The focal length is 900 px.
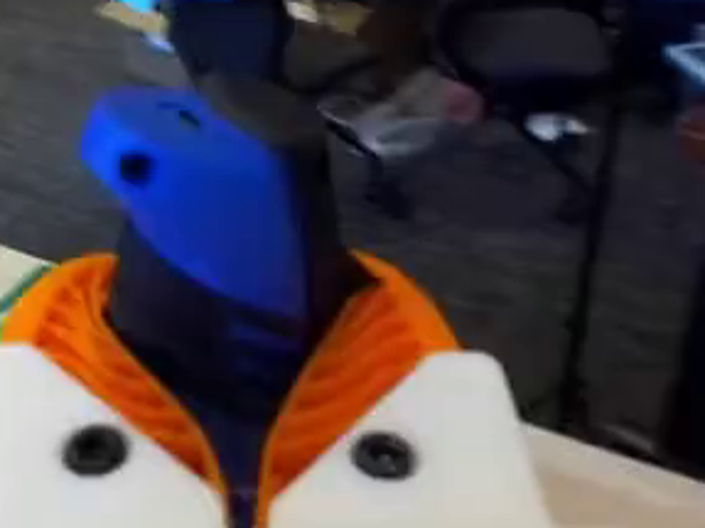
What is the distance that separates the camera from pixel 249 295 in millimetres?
163

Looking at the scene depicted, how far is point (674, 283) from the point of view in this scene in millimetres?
2175

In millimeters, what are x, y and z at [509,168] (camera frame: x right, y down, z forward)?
(433, -273, 2595)

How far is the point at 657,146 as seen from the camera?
104.71 inches

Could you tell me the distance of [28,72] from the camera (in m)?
3.04

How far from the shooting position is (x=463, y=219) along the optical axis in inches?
93.87

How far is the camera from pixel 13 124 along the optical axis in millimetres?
2746

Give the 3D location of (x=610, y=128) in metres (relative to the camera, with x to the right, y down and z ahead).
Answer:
(0.415, -0.223, 1.526)

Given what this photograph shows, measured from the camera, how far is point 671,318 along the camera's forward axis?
2.08m

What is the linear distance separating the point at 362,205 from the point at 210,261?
2.26 metres

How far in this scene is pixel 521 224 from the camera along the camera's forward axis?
7.793 ft

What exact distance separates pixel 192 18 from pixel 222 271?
1.99m

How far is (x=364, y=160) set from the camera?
8.488 ft

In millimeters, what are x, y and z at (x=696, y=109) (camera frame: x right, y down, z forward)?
(387, -179, 1075)

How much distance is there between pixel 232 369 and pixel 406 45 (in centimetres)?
297.7

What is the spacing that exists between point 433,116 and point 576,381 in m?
1.11

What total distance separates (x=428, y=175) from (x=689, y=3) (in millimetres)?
1133

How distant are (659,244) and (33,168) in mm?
1701
